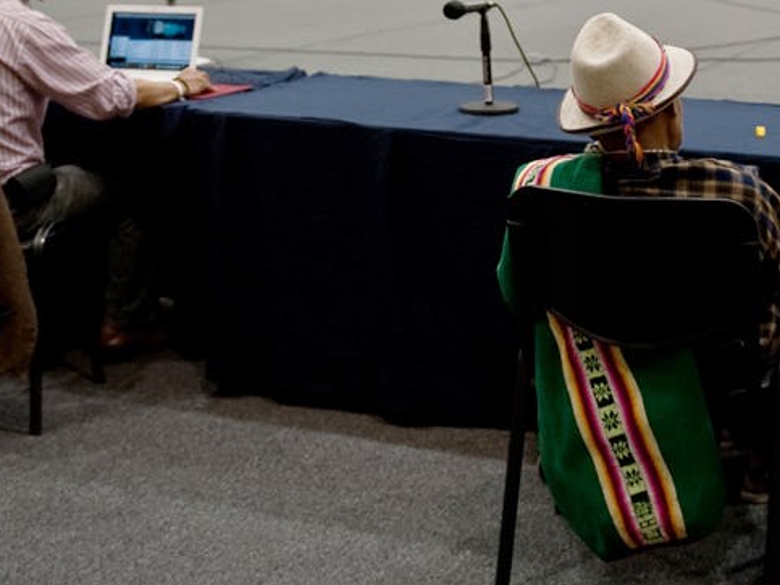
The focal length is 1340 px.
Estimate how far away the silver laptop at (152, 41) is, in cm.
435.9
